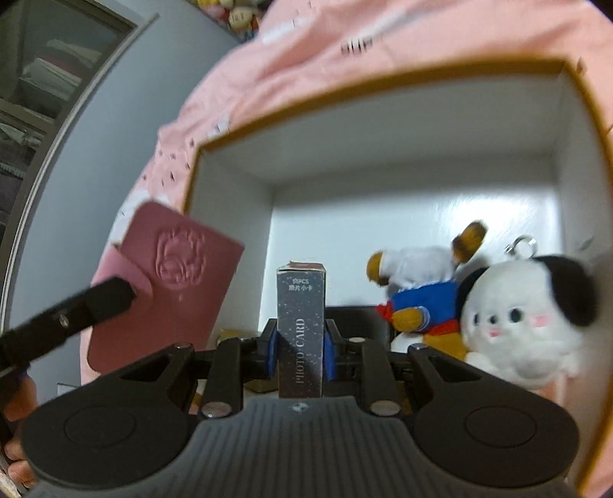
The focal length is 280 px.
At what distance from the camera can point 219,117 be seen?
1.324 ft

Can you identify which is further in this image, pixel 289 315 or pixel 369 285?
pixel 369 285

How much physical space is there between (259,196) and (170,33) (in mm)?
1758

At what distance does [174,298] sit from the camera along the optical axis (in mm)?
146

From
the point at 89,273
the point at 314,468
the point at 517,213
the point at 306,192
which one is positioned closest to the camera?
the point at 314,468

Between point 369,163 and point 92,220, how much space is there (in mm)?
1329

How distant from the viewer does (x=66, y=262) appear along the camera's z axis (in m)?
0.977

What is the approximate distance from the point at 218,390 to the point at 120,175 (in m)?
1.467

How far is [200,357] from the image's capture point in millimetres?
85

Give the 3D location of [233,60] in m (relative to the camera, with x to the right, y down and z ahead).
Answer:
(-0.127, -0.374, 0.435)

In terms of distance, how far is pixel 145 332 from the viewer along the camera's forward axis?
0.447 feet

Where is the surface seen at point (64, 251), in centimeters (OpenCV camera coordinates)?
(-106.4, -3.8, 96.9)

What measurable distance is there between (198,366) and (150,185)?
53.0 cm

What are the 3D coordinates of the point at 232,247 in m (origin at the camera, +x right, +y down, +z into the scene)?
(-0.041, -0.007, 0.169)

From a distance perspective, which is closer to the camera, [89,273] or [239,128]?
[239,128]

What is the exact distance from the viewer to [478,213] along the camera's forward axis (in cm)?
18.9

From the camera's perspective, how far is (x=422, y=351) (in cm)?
8.3

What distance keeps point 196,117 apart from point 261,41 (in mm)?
197

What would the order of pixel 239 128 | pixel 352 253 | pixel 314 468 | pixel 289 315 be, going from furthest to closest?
pixel 352 253
pixel 239 128
pixel 289 315
pixel 314 468

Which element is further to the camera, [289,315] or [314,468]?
[289,315]

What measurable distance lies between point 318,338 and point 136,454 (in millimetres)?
86

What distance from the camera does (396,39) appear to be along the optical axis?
0.242 meters

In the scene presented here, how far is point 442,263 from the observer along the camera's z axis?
16.0 centimetres
